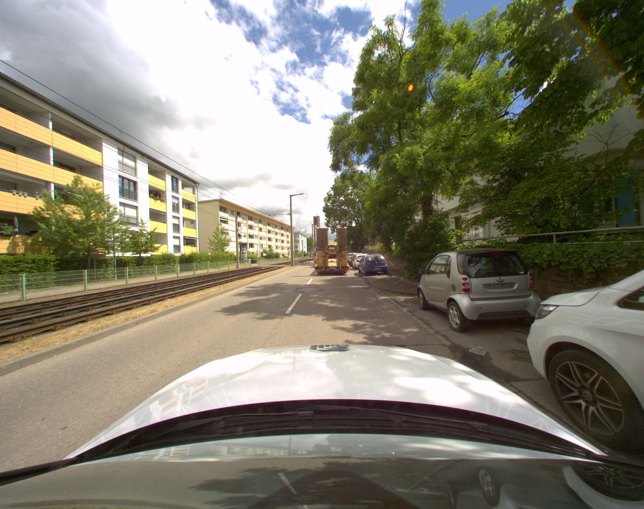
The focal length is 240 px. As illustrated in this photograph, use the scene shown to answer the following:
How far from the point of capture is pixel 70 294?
465 inches

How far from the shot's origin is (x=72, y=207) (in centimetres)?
1991

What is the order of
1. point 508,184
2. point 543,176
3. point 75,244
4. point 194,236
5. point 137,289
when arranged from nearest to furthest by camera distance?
point 543,176 < point 508,184 < point 137,289 < point 75,244 < point 194,236

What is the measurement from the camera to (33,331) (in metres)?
5.51

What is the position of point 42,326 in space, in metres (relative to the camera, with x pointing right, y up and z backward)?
(-6.73, -1.71, -5.71)

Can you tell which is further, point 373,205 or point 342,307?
point 373,205

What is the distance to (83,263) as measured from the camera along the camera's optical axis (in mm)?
18569

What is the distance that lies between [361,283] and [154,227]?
93.7 ft

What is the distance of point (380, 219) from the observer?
31.9 feet

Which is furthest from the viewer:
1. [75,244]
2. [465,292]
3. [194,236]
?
[194,236]

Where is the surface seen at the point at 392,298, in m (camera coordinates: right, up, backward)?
(2.21, -1.51, -8.05)

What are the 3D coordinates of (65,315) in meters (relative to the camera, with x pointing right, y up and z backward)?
(-8.05, -1.90, -7.43)

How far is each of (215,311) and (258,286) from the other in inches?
210

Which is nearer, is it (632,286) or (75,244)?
(632,286)

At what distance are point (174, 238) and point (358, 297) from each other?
33124 mm

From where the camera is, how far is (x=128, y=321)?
583cm

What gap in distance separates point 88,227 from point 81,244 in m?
1.48

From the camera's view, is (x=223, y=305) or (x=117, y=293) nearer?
(x=223, y=305)

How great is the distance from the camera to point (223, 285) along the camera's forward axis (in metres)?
13.9

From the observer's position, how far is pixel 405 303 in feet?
23.6

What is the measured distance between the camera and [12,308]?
28.2 ft

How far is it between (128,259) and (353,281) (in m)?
20.9

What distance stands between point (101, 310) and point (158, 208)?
26739mm
